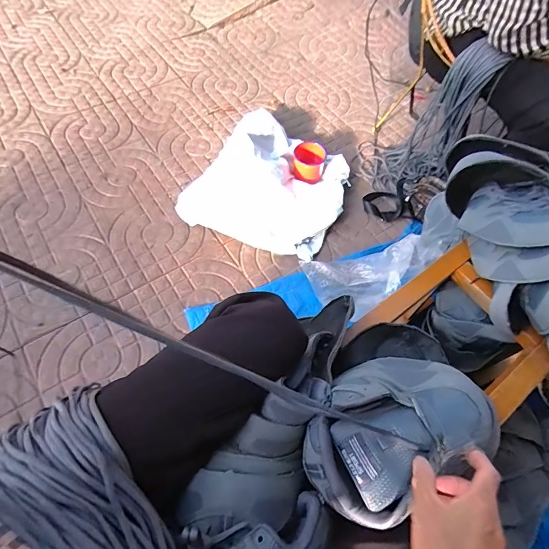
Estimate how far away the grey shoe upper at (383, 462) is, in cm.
40.2
